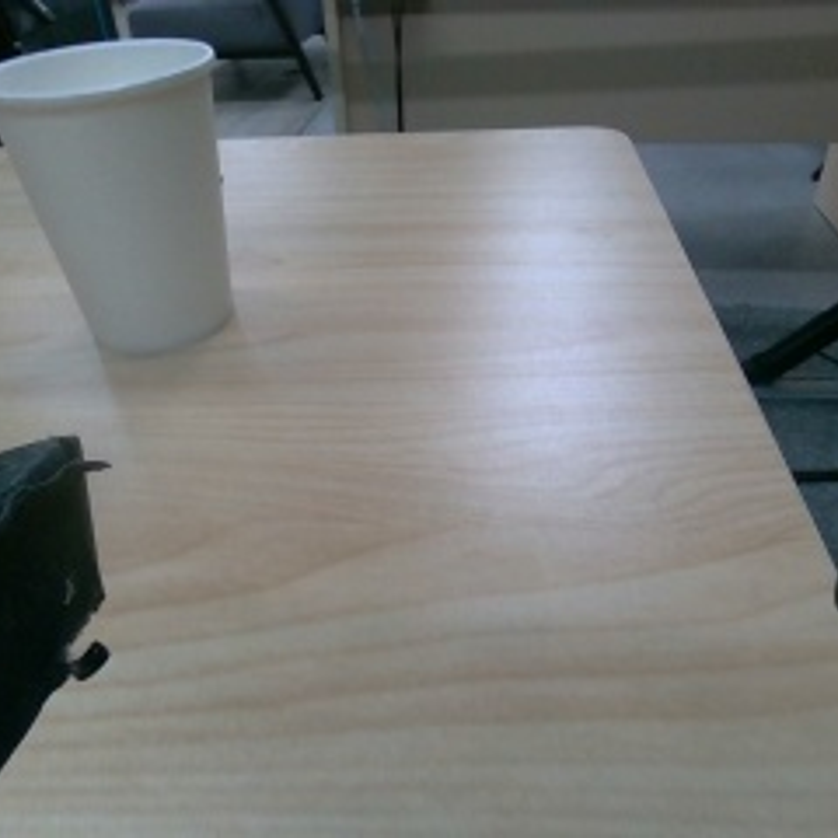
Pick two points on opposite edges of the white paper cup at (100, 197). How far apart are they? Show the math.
Real size: about 10.7 cm
Endpoints: (88, 46), (113, 349)
Size in the image = sqrt((113 - 88)^2 + (349 - 46)^2) = 304 px
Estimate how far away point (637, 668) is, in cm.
15.6
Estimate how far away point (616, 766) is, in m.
0.140
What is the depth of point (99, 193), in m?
0.230
